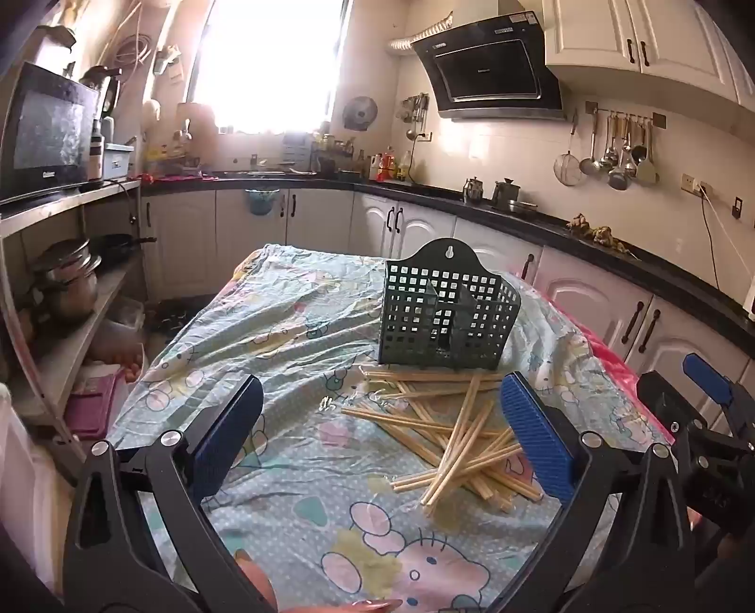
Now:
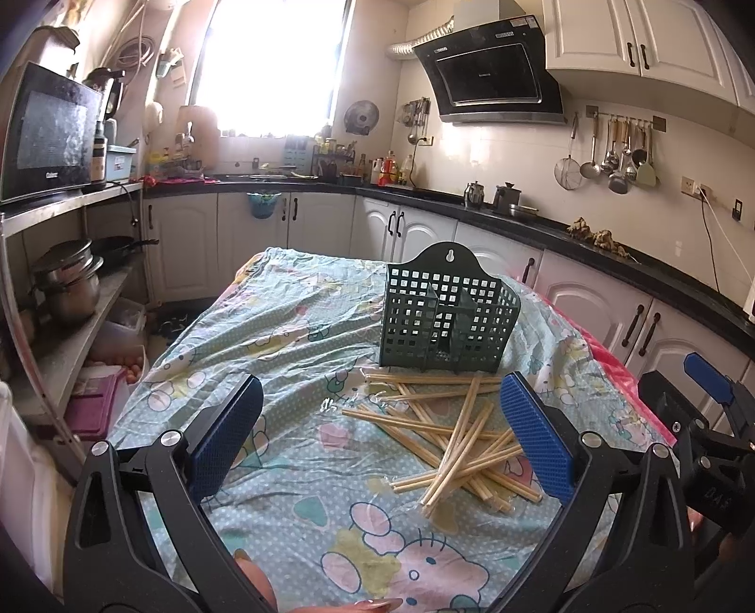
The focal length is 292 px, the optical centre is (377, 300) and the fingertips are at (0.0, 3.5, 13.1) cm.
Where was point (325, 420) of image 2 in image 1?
[324, 419]
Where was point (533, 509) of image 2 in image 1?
[535, 508]
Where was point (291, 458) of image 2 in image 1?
[291, 458]
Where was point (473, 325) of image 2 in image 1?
[473, 321]
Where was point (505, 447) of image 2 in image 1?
[505, 445]
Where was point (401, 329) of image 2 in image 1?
[400, 326]
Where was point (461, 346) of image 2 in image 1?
[461, 343]
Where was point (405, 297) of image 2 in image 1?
[404, 294]
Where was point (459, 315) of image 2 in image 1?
[459, 312]
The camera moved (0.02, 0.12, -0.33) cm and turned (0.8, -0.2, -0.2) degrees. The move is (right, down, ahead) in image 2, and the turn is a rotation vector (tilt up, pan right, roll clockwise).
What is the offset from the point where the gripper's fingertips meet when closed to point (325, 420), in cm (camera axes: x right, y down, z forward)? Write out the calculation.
Match in image 1: (324, 419)
Lens distortion: small
Corrected for the turn = (324, 419) rotated by (-0.8, 0.2, 0.2) degrees = (324, 424)
Shift in y = 424 - 420 = 4 px, too small to triangulate
Estimated depth ≈ 28.0 cm
Right of the camera ≈ -5.4 cm
Down from the camera ≈ 12.4 cm
From the fingertips = (right, down, depth) - fingertips = (-5.4, 12.4, 28.0) - (0.0, 3.5, 13.1) = (-5.4, 8.9, 14.9) cm
Between the fingers? no
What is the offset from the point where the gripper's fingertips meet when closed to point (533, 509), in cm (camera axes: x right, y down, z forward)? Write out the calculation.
Match in image 1: (535, 508)
Lens distortion: too large to triangulate
Estimated depth ≈ 18.6 cm
Right of the camera ≈ 14.4 cm
Down from the camera ≈ 19.2 cm
From the fingertips = (right, down, depth) - fingertips = (14.4, 19.2, 18.6) - (0.0, 3.5, 13.1) = (14.4, 15.7, 5.5) cm
Between the fingers? no
